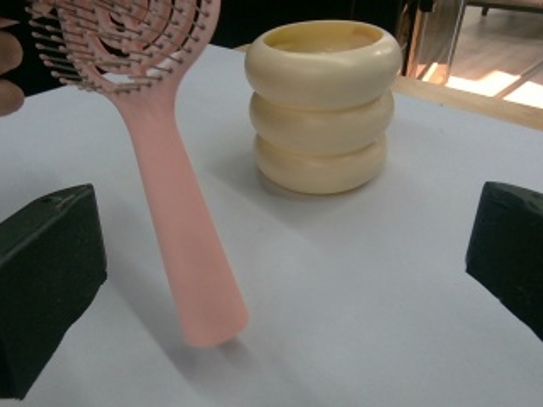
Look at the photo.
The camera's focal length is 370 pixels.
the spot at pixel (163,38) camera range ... 5.2 inches
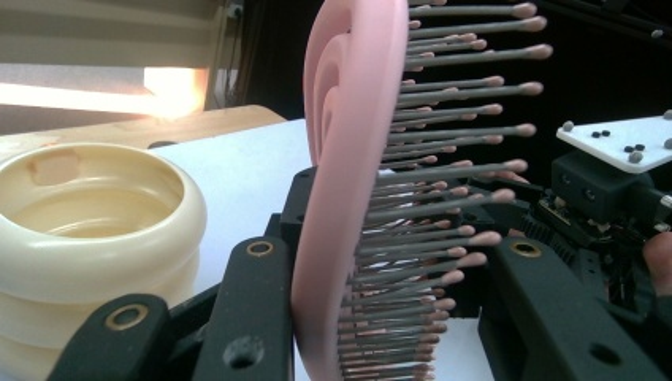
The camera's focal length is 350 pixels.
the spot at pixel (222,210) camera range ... 13.4 inches
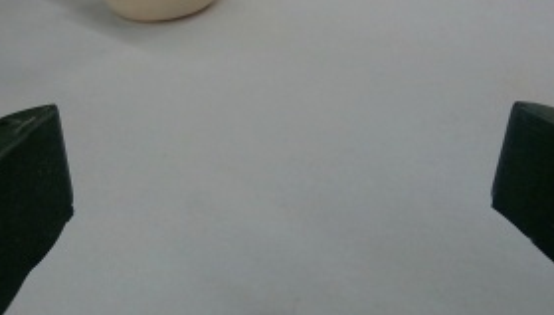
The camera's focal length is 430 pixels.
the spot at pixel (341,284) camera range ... 6.4 inches
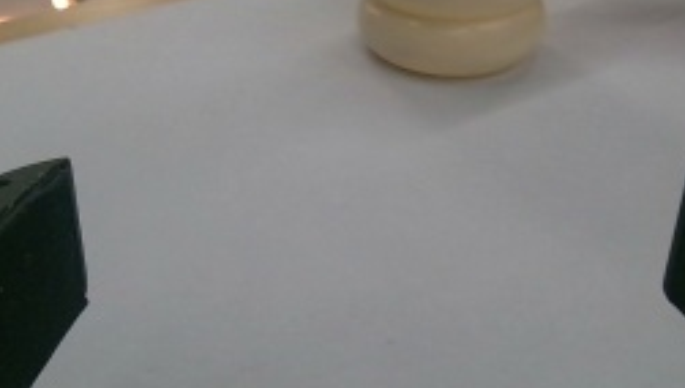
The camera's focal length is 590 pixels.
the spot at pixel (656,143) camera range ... 10.9 inches
